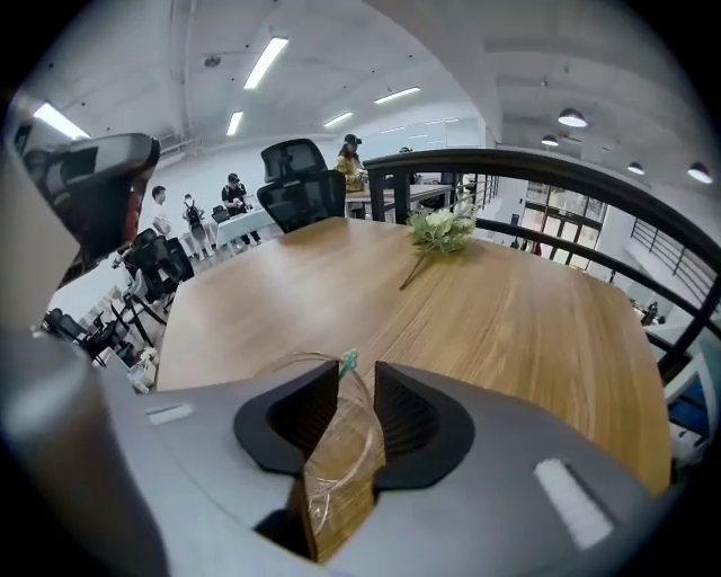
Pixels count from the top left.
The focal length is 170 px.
Estimate the camera's range to the spot at 354,135. In m, please. 1.698 m
I'm wondering how far the wooden table at pixel 507,305 is from the spot at 330,437. In m, please. Not visible? Then just say 'missing'. 0.323 m
For this image, determine the depth of the spot at 366,305. In m, please. 0.293 m
